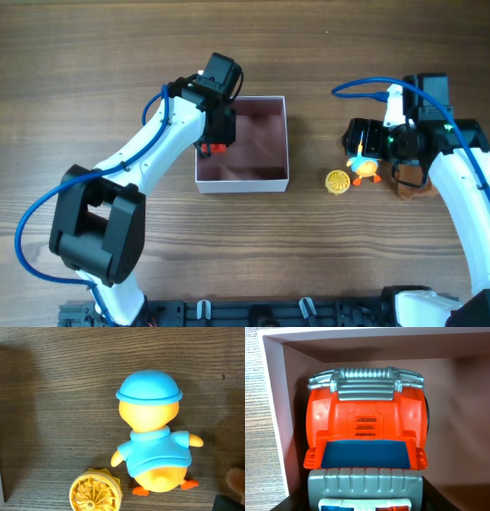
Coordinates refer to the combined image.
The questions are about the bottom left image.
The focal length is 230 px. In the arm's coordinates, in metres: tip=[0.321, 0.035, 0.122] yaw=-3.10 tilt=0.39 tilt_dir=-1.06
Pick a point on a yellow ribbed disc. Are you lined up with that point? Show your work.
Yellow ribbed disc: at (95, 496)
Spot straight below the gripper: (124, 453)
Gap right in the image ≈ -0.028 m
Gap up in the image ≈ -0.045 m
Image right, in the arm's axes = (cos(yaw), sin(yaw)) = (cos(-3.10), sin(-3.10)) = (-0.999, -0.042)
Image up, in the arm's axes = (-sin(yaw), cos(yaw)) = (0.042, -0.999)
Move = gap right × image right + gap up × image up = -0.028 × (-0.999, -0.042) + (-0.045) × (0.042, -0.999) = (0.026, 0.046) m
Goal = tip + move = (0.321, 0.035) + (0.026, 0.046) = (0.347, 0.081) m
Distance to move = √(0.026² + 0.046²) = 0.053 m
Lined up (within 0.02 m)? 0.053 ≥ 0.02, so no
